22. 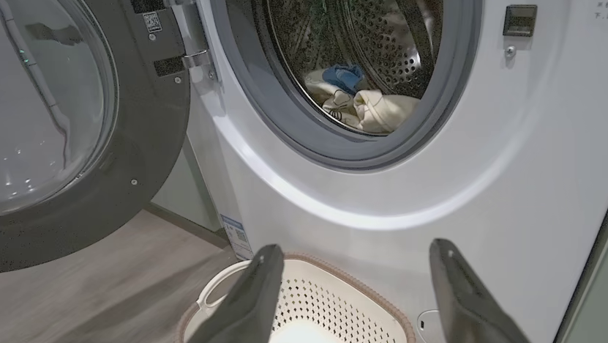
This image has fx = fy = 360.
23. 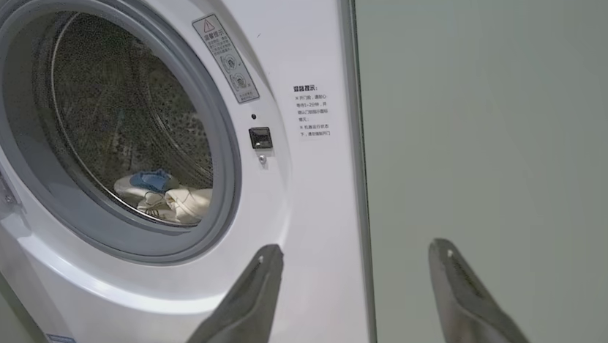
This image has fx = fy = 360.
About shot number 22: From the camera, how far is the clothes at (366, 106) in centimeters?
48.5 centimeters
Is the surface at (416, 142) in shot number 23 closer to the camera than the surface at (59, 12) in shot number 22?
yes
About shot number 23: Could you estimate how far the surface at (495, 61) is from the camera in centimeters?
28.2 centimeters
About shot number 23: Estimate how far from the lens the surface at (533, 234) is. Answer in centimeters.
32.7 centimeters
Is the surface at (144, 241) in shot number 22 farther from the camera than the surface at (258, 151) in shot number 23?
yes
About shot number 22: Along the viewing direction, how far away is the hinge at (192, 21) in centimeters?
50.6 centimeters
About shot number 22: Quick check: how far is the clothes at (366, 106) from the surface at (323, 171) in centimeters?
10.6 centimeters
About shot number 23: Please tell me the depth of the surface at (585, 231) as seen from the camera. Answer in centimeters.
31.1 centimeters
